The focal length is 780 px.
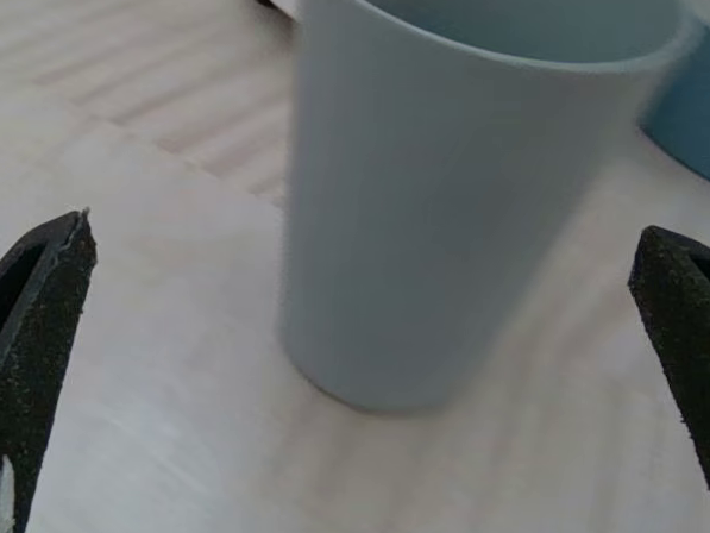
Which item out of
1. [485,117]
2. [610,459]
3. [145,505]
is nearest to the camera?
[485,117]

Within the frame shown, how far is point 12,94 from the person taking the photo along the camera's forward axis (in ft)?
0.99

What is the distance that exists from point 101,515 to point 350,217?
0.09 metres

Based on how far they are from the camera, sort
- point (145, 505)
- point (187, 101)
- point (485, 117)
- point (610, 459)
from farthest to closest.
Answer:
1. point (187, 101)
2. point (610, 459)
3. point (145, 505)
4. point (485, 117)

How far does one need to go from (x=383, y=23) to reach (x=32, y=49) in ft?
0.80

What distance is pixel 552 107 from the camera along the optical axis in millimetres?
148

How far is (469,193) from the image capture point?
0.16 metres

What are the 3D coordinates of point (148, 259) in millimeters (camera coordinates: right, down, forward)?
(-67, -2, 248)

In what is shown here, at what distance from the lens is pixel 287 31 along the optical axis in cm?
37.3

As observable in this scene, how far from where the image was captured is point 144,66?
13.08 inches

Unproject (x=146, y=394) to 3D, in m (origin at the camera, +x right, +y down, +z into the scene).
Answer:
(-0.058, 0.035, 0.210)

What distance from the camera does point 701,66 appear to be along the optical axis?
0.32 meters

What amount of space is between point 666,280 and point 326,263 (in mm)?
86

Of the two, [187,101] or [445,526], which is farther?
[187,101]

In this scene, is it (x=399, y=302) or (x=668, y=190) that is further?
(x=668, y=190)

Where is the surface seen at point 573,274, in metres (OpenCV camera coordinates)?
(0.077, 0.003, 0.278)

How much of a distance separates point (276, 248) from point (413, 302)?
0.08 meters

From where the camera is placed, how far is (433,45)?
0.14 meters

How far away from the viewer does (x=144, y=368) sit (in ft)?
0.71

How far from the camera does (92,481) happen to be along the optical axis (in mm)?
189

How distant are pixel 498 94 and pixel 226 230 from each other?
5.51 inches

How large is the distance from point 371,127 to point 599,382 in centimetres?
12.8

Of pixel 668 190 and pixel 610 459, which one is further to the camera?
pixel 668 190
